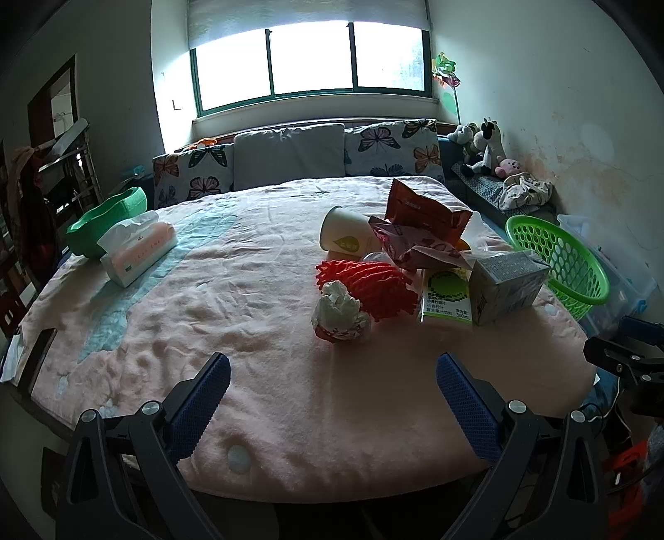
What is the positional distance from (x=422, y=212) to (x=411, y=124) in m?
1.199

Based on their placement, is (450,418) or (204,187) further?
(204,187)

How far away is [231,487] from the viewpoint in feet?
0.466

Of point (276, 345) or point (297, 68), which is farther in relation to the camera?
point (297, 68)

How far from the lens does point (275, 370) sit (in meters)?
0.229

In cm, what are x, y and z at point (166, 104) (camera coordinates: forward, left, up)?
(115.1, 112.4, 121.3)

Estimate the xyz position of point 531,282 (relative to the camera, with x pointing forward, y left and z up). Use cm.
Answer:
(22.7, -23.0, 0.0)

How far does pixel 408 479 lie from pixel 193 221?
2.060ft

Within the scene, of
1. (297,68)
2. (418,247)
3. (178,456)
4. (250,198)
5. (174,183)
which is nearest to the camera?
(178,456)

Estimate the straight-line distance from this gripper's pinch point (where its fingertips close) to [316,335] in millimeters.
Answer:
130

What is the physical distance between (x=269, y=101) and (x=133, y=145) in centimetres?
109.4

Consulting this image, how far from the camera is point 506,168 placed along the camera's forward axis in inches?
39.56

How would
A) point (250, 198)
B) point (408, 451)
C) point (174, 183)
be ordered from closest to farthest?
point (408, 451) < point (250, 198) < point (174, 183)

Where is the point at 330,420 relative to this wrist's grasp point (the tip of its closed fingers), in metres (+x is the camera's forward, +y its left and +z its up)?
(0.057, 0.000, -0.077)

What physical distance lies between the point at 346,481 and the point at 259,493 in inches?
2.69

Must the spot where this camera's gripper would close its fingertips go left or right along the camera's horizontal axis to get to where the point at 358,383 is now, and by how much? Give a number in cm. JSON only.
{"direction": "right", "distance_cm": 2.4}

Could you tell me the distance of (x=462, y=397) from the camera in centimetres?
8.1

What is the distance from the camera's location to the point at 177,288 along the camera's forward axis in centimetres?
34.2

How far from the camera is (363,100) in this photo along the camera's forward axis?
5.452 ft

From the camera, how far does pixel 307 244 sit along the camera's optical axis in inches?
15.88

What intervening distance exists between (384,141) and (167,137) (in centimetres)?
139.7

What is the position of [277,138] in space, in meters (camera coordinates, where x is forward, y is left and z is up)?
(1.139, 0.272, 0.735)

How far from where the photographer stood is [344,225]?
0.332 meters

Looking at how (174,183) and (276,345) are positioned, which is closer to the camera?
(276,345)

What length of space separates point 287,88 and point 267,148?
3.528 ft

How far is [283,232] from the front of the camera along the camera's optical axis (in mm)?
444

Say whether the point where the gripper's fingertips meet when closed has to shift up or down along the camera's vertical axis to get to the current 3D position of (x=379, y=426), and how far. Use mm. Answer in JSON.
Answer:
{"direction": "down", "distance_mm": 80}
